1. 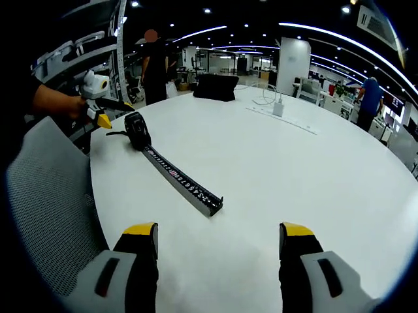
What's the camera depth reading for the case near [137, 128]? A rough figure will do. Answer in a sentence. The camera is 28 centimetres from the case near [137, 128].
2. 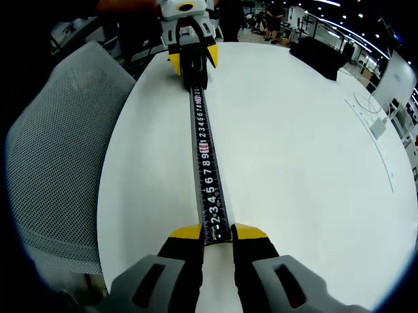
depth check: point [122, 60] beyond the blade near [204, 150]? Yes
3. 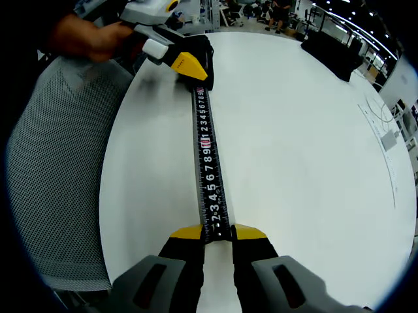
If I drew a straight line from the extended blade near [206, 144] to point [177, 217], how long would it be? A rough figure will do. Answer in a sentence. It comes to 8 centimetres.
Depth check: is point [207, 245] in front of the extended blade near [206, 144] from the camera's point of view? Yes
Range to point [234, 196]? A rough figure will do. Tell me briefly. About 14 centimetres from the camera.
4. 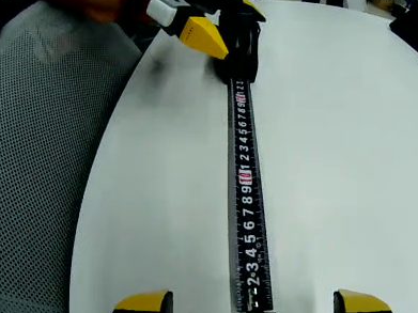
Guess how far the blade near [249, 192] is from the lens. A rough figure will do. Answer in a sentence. I'd say 17 centimetres.
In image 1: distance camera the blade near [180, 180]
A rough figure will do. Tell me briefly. 22 centimetres.
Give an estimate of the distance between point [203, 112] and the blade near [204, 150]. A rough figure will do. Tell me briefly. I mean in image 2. Roughly 7 centimetres in a straight line.
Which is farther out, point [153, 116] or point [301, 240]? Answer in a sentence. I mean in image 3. Point [153, 116] is further.
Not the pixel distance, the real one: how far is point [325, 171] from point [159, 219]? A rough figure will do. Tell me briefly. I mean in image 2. 22 centimetres
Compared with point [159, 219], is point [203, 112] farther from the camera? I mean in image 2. Yes
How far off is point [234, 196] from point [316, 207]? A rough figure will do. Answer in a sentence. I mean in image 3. It's about 10 centimetres.
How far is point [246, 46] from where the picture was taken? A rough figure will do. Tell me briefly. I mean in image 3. Roughly 29 centimetres from the viewpoint.
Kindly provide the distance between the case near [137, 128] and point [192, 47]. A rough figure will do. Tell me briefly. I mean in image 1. Around 649 centimetres.
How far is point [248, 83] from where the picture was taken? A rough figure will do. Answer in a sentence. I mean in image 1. Point [248, 83] sits about 460 centimetres away.
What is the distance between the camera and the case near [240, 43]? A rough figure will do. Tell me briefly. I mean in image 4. Roughly 23 centimetres from the viewpoint.
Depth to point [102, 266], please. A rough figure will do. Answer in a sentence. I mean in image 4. Point [102, 266] sits about 16 centimetres away.
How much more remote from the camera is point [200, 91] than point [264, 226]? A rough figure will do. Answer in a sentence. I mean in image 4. I'd say 12 centimetres.
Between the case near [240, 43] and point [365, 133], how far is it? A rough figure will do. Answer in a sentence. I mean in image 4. The distance is about 17 centimetres.
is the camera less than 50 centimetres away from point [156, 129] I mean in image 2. Yes
